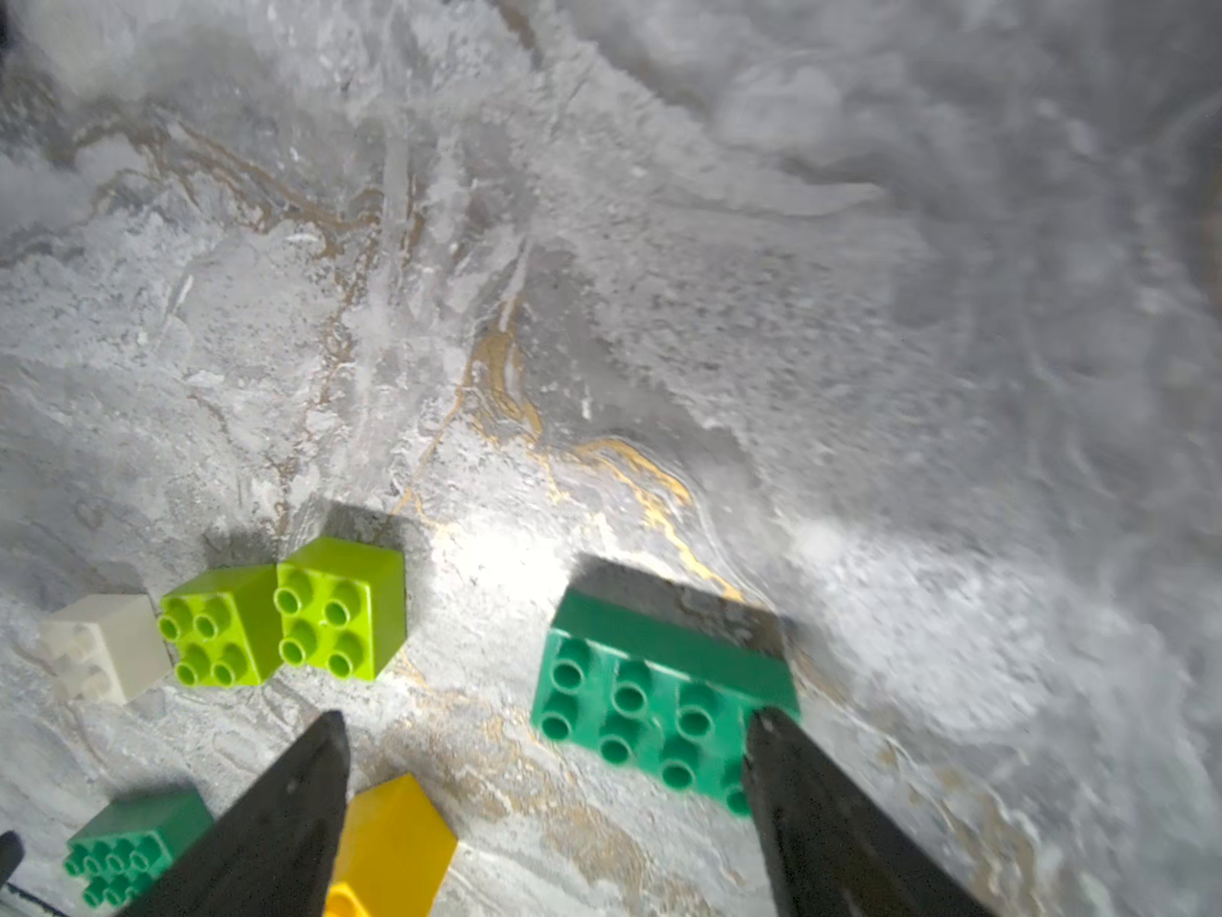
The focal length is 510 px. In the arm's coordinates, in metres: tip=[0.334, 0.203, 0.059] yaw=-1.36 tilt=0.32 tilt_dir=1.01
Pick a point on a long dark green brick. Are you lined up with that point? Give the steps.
Long dark green brick: pixel (653, 699)
Going straight down, the gripper lands at: (594, 618)
Offset right in the image: about 0.017 m
Offset up in the image: about -0.015 m
Image right, in the arm's axes = (cos(yaw), sin(yaw)) = (cos(-1.36), sin(-1.36)) = (0.209, -0.978)
Image up, in the arm's axes = (-sin(yaw), cos(yaw)) = (0.978, 0.209)
Move = offset right * image right + offset up * image up = 0.017 * (0.209, -0.978) + (-0.015) * (0.978, 0.209) = (-0.011, -0.020) m
Target = tip + move = (0.334, 0.203) + (-0.011, -0.020) = (0.323, 0.183) m
Length of the move = sqrt((-0.011)^2 + (-0.020)^2) = 0.023 m
Lined up (within 0.02 m)? 0.023 >= 0.02, so no
